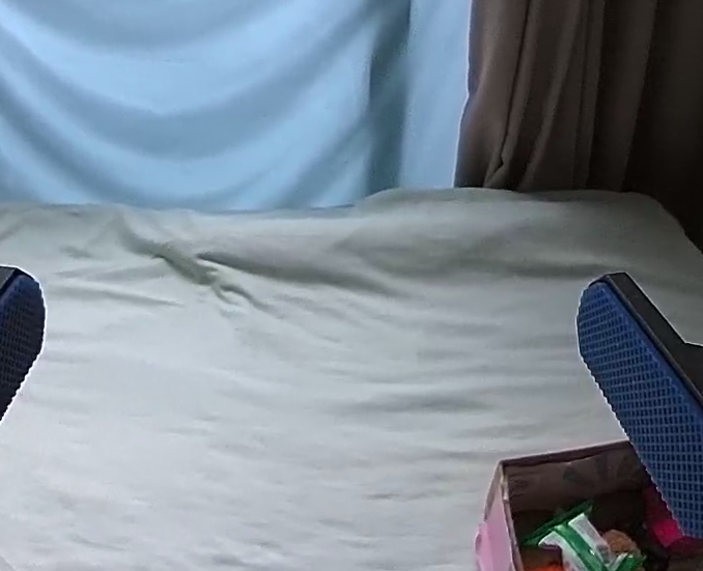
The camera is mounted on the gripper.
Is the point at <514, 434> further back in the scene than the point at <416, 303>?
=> No
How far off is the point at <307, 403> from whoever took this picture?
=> Its depth is about 82.0 centimetres.
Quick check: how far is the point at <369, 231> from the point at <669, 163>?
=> It comes to 58.5 centimetres.
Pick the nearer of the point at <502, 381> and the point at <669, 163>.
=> Going with the point at <502, 381>.
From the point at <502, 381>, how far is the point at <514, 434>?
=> I'd say 9.2 centimetres.
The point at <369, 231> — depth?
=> The camera is 97.9 centimetres from the point at <369, 231>.
